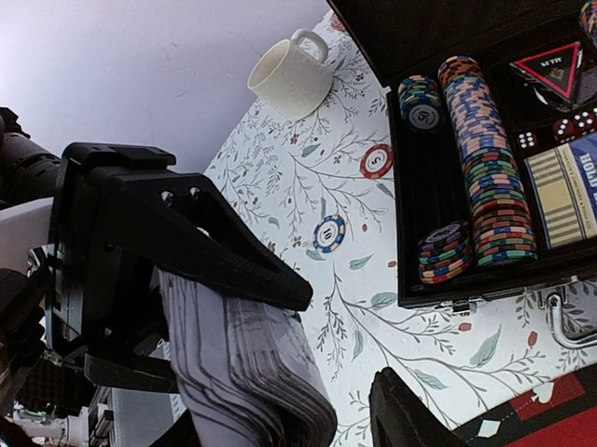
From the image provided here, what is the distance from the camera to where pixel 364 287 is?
0.267 m

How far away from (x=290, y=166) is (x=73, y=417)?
1.093 m

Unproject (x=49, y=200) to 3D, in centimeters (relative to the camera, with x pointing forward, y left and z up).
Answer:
(9.8, 9.8, 0.8)

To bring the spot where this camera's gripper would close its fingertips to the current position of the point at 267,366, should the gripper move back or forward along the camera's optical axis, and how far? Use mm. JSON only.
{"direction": "back", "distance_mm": 20}

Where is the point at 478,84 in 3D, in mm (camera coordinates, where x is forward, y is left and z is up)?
(202, -136, 105)

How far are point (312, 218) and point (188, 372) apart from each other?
28.4cm

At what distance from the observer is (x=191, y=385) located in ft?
0.231

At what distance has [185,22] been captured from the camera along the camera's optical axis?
1.723 ft

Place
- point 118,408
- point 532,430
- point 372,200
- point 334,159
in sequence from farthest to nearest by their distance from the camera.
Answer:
point 118,408
point 334,159
point 372,200
point 532,430

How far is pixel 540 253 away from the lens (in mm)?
149

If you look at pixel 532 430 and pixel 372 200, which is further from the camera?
pixel 372 200

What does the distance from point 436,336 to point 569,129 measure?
17.4 cm

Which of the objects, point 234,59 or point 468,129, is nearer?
point 468,129

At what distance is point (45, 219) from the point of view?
9.5cm

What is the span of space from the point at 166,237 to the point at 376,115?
299 millimetres

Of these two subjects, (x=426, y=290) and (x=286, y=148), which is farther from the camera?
(x=286, y=148)

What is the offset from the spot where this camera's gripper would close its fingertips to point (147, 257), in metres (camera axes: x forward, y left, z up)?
(0.002, 0.051, 0.041)

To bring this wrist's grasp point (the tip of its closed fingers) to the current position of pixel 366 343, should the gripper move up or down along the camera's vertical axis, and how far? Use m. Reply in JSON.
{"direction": "down", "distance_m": 0.047}

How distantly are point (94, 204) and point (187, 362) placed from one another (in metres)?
0.059

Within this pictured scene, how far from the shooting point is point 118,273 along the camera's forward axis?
118 mm

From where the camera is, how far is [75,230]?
0.094 metres

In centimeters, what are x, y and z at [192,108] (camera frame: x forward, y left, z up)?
(64.0, 23.4, 24.8)

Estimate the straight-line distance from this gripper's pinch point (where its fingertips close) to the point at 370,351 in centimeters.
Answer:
16.2

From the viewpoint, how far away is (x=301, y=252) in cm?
34.1

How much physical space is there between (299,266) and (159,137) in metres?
0.502

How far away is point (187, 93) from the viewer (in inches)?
24.28

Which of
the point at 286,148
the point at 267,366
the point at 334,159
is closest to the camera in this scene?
the point at 267,366
